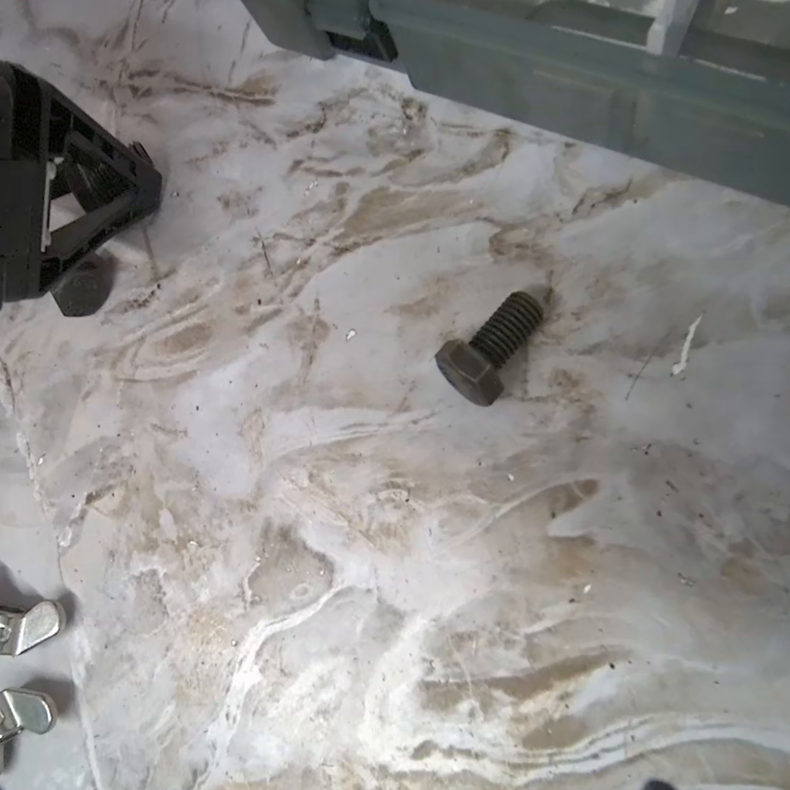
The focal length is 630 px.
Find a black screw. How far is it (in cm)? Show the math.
Location: (470, 362)
Endpoints: (455, 386), (541, 300)
Span in the image = sqrt((541 - 455)**2 + (386 - 300)**2) = 122 px
Physical span ~ 3.8 cm
Depth = focal length * physical span / span in the image = 630 * 3.8 / 122 = 19.6 cm
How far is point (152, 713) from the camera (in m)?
0.253
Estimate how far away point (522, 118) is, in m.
0.211
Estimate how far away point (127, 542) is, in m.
0.264
